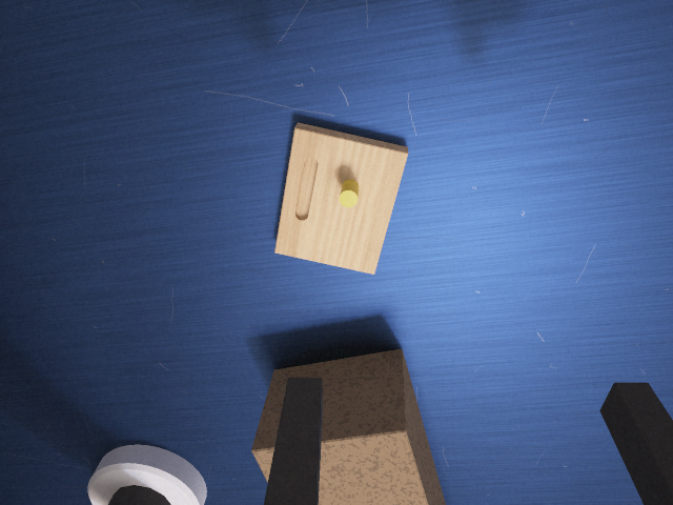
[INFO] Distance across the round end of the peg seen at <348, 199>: 1 cm
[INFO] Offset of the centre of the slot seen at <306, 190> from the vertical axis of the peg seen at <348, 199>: 2 cm
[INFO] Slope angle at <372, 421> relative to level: 90 deg
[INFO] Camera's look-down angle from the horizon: 61 deg
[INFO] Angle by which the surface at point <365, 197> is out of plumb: 90 deg
